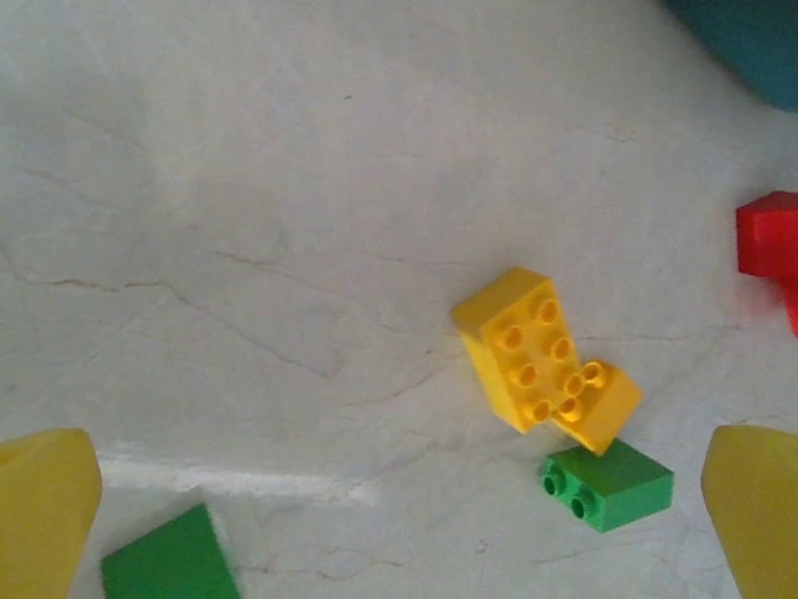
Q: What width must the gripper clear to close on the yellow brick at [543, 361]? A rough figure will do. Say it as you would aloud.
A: Three centimetres.
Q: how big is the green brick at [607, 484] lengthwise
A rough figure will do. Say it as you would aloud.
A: Four centimetres.
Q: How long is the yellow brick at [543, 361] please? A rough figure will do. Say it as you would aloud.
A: Five centimetres.
